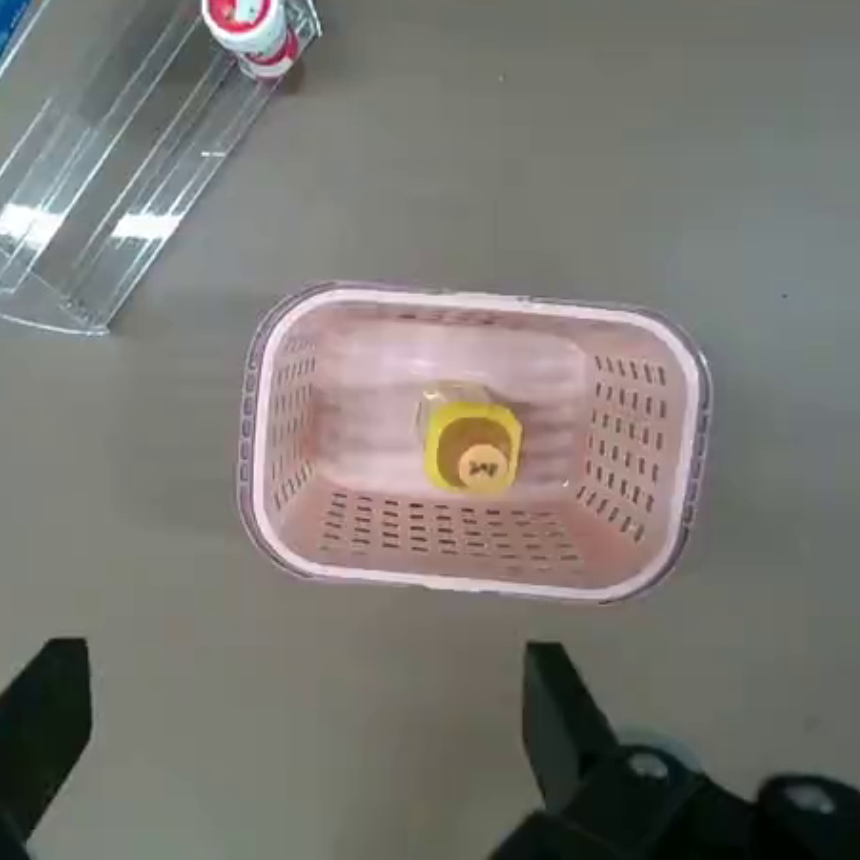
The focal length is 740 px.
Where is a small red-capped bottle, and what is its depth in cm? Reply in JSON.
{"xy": [248, 10], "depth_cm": 50.1}
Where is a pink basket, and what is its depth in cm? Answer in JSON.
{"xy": [462, 552], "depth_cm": 55.2}
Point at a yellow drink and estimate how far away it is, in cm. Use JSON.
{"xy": [471, 449], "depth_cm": 43.3}
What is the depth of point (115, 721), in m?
0.709
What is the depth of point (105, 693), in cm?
70.5
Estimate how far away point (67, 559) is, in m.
0.688
